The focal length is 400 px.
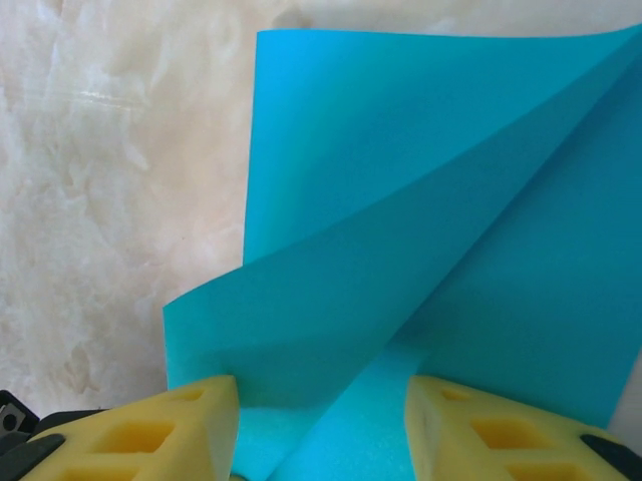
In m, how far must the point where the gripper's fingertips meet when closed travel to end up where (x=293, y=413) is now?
0.010

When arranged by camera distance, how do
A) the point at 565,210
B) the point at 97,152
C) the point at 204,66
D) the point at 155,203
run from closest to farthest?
the point at 565,210
the point at 204,66
the point at 155,203
the point at 97,152

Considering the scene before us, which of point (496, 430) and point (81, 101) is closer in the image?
point (496, 430)

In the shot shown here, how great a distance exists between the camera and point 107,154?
0.542ft

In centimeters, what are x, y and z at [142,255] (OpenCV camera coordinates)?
(-7.3, 0.4, 16.0)

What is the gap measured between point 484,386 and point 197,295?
6.3cm

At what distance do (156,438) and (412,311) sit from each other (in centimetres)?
5.4

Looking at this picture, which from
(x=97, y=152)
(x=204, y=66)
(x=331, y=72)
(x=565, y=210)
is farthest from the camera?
(x=97, y=152)

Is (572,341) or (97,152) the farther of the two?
(97,152)

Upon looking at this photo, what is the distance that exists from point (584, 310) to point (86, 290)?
0.212 meters

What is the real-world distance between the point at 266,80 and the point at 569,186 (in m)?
0.073

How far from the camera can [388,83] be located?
8.0 cm

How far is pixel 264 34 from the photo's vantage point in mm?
101

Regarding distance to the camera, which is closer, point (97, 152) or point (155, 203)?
point (155, 203)

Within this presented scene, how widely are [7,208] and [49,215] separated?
7.1 centimetres

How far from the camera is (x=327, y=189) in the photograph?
9.2 centimetres

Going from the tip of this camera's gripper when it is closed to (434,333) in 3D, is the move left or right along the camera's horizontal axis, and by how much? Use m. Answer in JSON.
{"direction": "right", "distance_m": 0.023}

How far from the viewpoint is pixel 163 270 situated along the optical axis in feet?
0.502

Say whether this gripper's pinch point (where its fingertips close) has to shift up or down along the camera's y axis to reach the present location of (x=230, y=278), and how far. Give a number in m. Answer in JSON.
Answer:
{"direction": "up", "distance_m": 0.028}

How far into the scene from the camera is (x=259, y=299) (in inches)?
3.30

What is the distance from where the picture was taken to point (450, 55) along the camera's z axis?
7.3 cm

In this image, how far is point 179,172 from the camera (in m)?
0.137

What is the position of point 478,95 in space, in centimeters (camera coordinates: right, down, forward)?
(2.8, -2.7, 7.1)

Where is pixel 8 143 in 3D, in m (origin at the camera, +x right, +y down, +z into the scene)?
(-0.190, -0.061, 0.236)

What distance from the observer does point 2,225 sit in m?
0.268

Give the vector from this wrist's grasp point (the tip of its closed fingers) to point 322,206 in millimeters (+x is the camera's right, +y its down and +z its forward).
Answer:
(0, -44, 0)
